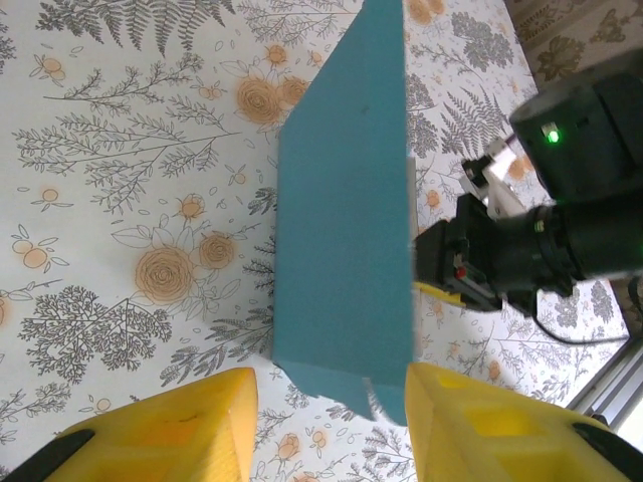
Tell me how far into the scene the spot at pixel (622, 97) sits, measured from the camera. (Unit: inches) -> Estimated at 7.4 inches.
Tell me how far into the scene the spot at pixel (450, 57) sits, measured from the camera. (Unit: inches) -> Estimated at 20.0 inches.
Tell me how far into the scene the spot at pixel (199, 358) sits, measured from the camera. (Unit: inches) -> Estimated at 11.1 inches.
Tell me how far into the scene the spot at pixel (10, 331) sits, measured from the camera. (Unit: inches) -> Estimated at 9.1 inches.
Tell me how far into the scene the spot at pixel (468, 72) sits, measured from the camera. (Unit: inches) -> Estimated at 20.5 inches.
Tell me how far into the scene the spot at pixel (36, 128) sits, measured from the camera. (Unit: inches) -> Estimated at 10.2 inches.
